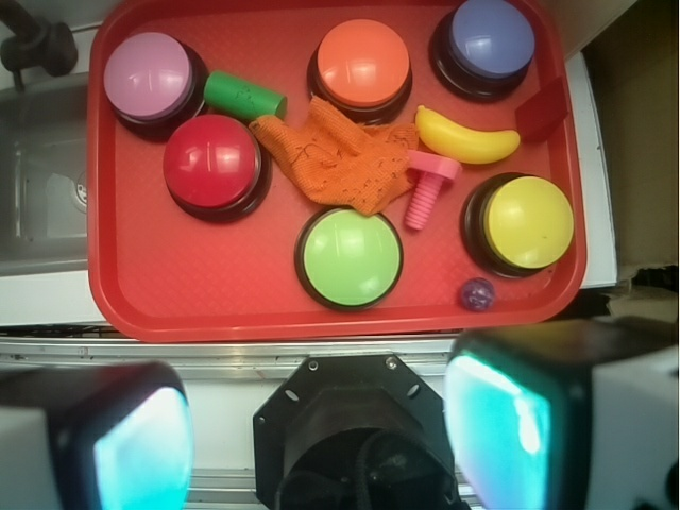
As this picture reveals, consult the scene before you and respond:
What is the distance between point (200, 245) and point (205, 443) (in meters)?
0.16

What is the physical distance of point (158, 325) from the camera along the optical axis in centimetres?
27.1

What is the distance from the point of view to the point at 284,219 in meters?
0.28

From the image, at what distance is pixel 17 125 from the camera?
283mm

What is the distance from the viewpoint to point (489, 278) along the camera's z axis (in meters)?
0.29

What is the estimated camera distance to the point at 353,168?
0.806 ft

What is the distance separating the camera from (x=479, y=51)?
26.2 centimetres

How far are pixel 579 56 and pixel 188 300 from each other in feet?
1.36

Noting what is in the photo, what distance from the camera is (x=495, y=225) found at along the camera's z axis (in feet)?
0.84

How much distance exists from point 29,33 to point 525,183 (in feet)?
1.34

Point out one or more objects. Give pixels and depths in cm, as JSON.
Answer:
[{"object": "red tray", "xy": [213, 303], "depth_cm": 28.1}, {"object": "pink button", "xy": [149, 79], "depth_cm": 25.2}, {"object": "green button", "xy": [350, 256], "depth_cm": 25.5}, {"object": "pink screw toy", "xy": [429, 187], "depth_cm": 26.4}, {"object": "orange cloth", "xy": [338, 155], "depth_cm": 26.6}]

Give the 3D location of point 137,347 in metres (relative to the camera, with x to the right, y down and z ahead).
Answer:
(-0.149, 0.071, 0.276)

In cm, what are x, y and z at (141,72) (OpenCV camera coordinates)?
(-13.6, -14.1, 25.2)

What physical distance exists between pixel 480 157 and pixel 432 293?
0.379 ft

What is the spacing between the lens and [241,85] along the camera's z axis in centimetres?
26.4
